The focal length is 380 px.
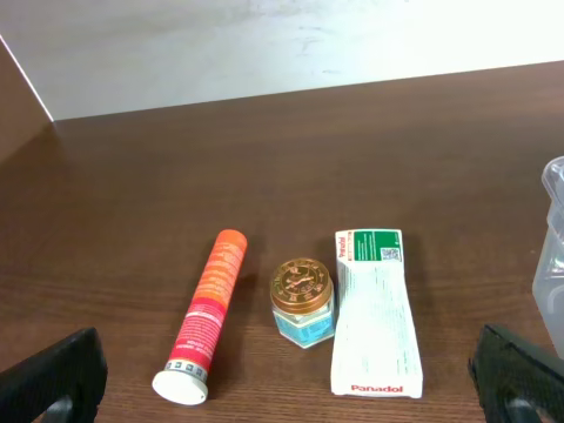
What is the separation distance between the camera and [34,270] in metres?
0.38

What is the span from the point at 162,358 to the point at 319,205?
0.20 meters

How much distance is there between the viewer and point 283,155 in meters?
0.46

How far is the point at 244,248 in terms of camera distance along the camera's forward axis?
1.079 ft

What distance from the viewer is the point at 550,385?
0.219ft

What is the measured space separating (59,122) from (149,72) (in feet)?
0.70

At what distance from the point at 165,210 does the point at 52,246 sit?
12.3 cm

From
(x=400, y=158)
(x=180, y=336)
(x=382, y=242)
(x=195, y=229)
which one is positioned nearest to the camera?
(x=180, y=336)

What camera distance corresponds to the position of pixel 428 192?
36.4cm

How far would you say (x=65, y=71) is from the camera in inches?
25.17

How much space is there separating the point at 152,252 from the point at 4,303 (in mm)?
139

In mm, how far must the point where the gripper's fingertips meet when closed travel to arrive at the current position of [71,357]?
49

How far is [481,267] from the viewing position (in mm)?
285

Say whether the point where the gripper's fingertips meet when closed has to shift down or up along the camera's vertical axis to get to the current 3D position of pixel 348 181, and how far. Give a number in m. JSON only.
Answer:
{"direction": "up", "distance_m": 0.065}

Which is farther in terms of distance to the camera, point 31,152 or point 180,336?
point 31,152

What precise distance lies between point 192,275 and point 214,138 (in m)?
0.25

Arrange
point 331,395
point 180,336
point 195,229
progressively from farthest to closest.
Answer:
point 195,229 → point 180,336 → point 331,395

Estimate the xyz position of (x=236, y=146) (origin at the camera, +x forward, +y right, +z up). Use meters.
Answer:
(0.503, -0.059, 0.085)

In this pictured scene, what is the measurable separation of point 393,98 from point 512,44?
0.598 ft

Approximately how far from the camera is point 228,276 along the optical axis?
0.30 meters

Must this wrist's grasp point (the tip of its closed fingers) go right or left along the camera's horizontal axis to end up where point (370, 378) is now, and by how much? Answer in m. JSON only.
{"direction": "right", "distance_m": 0.049}

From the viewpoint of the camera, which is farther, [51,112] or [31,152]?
[51,112]

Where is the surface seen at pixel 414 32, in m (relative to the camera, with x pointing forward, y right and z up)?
(0.526, 0.185, 0.251)

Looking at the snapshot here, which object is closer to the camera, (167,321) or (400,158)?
(167,321)

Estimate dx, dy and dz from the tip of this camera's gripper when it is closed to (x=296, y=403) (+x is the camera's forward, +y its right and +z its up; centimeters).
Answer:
(13.9, 0.8, -8.5)

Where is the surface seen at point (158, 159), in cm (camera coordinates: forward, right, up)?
(51.7, -16.6, 7.0)

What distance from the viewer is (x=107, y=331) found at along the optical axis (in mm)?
305
